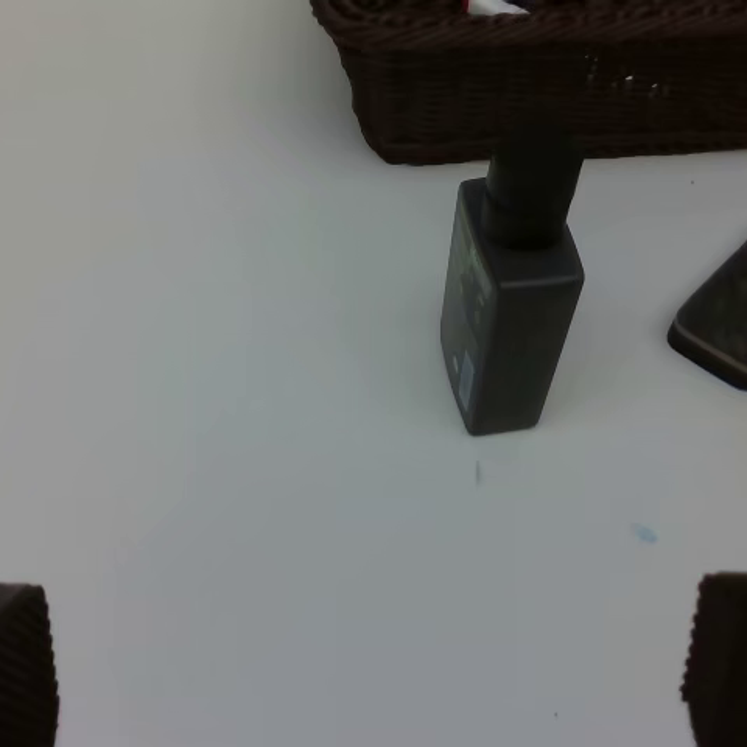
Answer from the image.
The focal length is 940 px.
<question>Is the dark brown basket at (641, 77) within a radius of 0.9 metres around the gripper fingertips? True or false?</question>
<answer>True.</answer>
